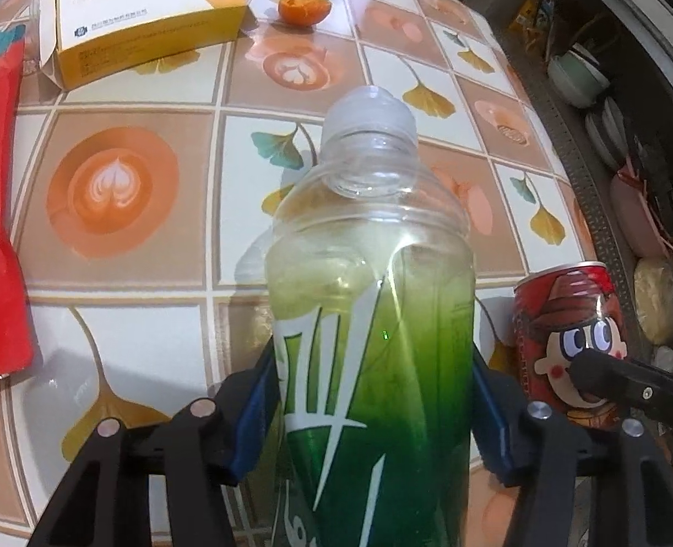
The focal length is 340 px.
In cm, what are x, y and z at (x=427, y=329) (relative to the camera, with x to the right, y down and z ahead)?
(2.3, 1.4, 8.3)

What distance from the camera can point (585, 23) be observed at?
2.106 ft

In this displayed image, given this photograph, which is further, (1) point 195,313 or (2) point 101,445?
(1) point 195,313

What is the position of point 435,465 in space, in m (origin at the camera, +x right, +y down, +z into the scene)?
(0.025, 0.050, 0.075)

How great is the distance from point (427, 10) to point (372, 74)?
7.45 inches

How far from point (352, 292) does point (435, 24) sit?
1.153 ft

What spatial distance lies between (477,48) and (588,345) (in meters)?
0.34

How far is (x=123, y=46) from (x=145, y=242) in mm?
113

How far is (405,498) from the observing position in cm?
7.1

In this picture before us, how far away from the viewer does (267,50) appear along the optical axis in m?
0.18

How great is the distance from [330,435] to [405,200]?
0.07m

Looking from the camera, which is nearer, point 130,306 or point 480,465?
point 130,306

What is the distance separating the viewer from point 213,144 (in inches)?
5.84

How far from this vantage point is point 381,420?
0.08m

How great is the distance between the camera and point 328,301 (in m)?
0.08

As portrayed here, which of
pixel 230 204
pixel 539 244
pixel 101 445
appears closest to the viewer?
pixel 101 445

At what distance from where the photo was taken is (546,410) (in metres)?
0.07

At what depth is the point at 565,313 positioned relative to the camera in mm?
131

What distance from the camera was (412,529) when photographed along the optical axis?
6.8 cm

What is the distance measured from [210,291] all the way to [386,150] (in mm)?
86

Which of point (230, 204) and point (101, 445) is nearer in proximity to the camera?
point (101, 445)

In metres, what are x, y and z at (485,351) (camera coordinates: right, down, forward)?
(0.081, 0.043, 0.170)

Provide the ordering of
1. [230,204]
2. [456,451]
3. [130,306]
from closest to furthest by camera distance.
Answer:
[456,451] < [130,306] < [230,204]
